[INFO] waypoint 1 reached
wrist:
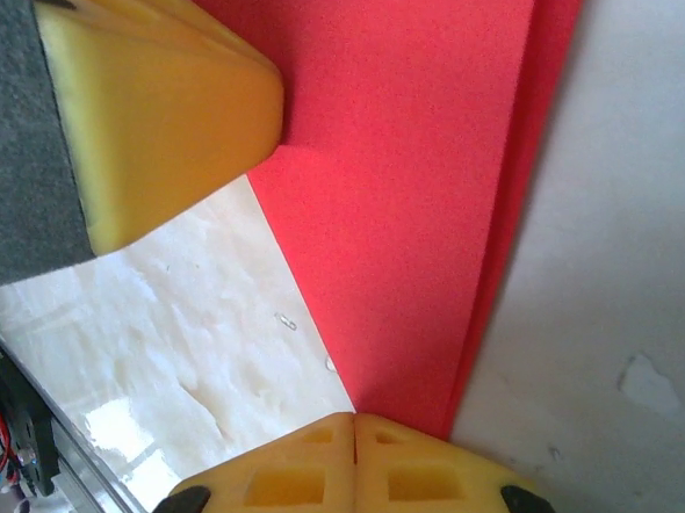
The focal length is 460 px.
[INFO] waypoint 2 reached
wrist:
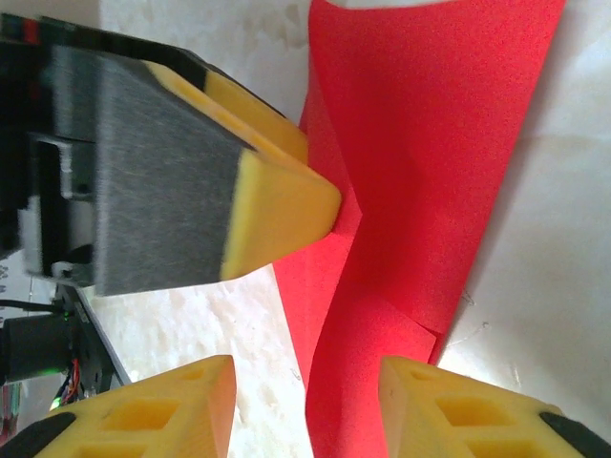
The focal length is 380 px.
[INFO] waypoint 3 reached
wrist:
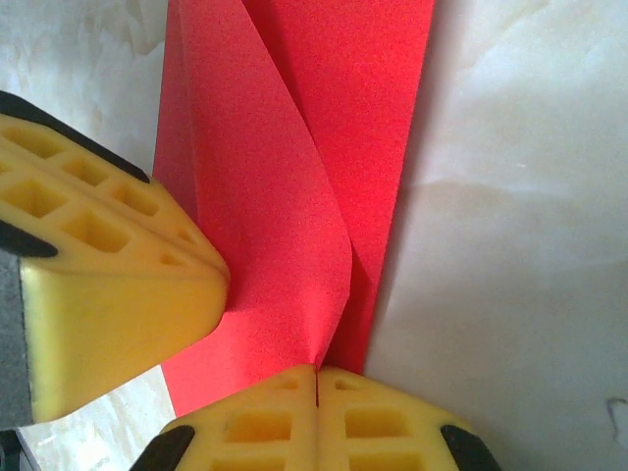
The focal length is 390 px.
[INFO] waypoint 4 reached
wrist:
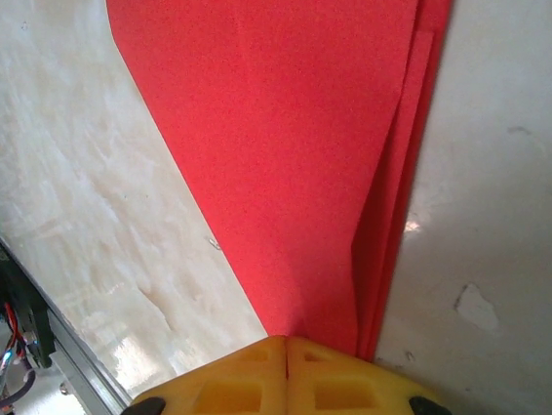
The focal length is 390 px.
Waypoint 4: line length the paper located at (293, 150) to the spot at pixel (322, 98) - 0.5 inches
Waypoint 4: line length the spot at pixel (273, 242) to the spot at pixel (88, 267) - 5.6 inches
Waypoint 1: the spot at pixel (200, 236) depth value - 4.7 inches
